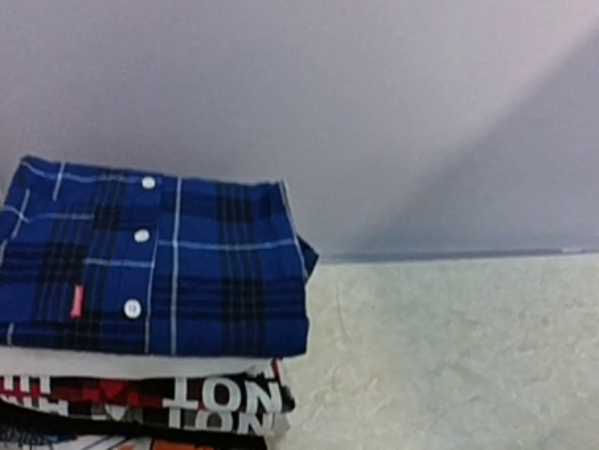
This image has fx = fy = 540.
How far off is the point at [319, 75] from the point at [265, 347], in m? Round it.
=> 0.34 metres
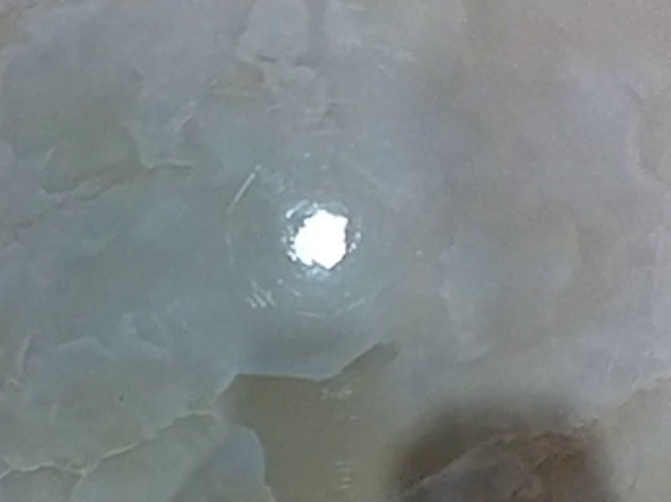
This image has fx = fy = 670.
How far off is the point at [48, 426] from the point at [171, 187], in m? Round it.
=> 0.05 metres
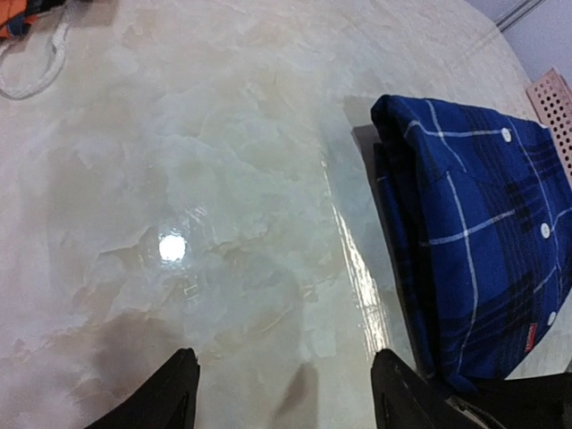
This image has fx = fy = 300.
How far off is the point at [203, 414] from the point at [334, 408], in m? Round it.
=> 0.07 metres
